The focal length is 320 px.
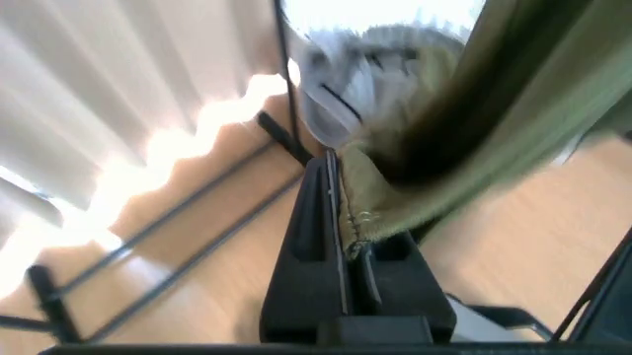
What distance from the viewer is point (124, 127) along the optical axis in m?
0.838

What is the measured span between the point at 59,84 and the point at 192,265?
1.646 ft

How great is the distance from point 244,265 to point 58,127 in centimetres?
53.4

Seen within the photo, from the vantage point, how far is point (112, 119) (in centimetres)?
79.7

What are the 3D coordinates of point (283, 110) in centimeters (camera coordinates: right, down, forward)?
(-9.6, -20.4, 104.3)

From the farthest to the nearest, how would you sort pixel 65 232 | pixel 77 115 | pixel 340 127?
pixel 65 232, pixel 77 115, pixel 340 127

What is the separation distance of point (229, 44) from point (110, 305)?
2.453 feet

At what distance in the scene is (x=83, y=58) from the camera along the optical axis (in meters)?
0.670

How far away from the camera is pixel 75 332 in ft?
2.527

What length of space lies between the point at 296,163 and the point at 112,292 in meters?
0.591

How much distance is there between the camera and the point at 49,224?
85.9 cm

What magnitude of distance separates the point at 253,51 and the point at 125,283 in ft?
2.404

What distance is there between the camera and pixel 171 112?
0.899 meters

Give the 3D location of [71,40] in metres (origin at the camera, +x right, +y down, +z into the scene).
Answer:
(-0.476, -0.262, 0.636)

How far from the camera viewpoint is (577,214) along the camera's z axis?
2.840 feet

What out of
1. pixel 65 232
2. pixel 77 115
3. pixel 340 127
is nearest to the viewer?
pixel 340 127

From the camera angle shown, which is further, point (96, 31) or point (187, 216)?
point (187, 216)

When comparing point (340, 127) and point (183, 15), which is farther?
point (183, 15)

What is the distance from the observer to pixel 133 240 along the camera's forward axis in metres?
0.875

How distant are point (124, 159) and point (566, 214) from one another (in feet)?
3.981

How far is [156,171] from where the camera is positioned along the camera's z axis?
97.0 cm

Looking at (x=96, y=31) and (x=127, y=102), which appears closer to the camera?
(x=96, y=31)

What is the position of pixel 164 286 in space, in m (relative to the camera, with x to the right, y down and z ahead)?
(-0.379, 0.286, 0.817)
